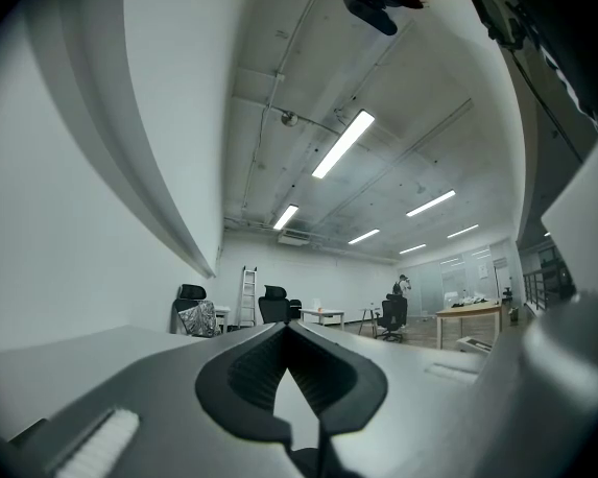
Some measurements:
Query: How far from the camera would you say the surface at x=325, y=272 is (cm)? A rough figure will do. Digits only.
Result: 563
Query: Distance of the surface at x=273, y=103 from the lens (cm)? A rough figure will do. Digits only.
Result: 162
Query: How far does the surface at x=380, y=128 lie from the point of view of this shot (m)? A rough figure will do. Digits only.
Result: 1.92
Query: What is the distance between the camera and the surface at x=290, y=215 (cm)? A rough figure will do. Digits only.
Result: 350
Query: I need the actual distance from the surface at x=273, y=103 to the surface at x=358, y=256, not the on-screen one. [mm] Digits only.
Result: 5865
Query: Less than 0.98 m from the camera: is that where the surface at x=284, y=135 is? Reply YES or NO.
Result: NO.
